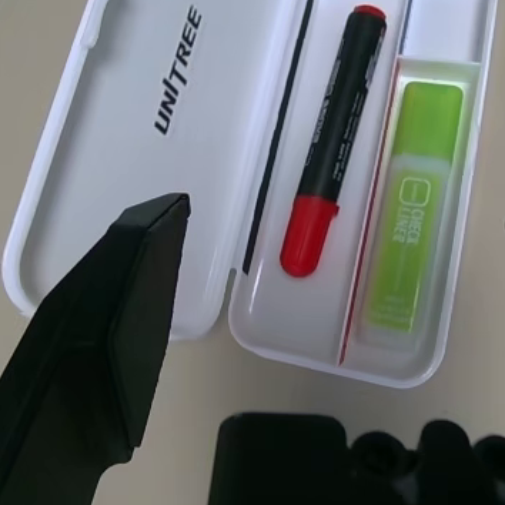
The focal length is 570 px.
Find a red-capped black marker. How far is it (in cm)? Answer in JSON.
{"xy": [315, 206], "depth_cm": 22.7}
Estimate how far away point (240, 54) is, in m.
0.24
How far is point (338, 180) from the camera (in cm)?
23.1
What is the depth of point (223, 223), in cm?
22.9
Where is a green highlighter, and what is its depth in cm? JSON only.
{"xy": [394, 304], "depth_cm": 21.4}
